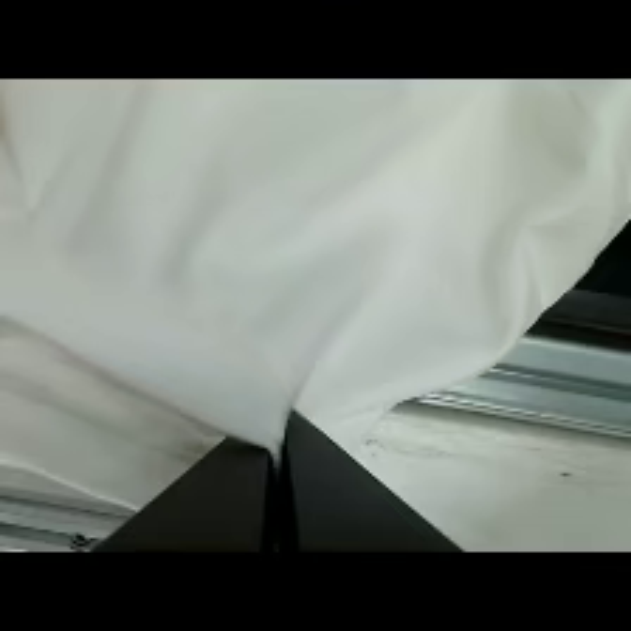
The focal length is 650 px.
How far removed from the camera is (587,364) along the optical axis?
30.8 cm

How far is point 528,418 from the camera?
0.317 metres

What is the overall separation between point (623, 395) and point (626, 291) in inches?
2.01

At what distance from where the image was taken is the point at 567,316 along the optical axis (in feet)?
0.997

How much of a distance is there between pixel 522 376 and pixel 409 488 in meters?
0.079

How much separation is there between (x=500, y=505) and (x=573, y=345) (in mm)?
88

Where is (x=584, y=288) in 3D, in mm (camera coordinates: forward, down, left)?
(299, -28, -144)

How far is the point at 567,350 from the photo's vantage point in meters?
0.307

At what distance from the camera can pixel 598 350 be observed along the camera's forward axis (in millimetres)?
306

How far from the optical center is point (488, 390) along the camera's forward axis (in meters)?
0.315

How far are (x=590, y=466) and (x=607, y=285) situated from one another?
3.53 inches

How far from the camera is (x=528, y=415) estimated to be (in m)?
0.317

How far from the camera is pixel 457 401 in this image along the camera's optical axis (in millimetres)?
317

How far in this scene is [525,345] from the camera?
309mm

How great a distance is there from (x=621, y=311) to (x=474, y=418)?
8.3 centimetres

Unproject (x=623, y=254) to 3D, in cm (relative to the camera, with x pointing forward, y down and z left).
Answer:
(29.2, -4.3, -15.8)

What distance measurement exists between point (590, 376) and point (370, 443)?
4.31 inches

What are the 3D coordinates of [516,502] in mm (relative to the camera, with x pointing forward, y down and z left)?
(326, 77, -123)
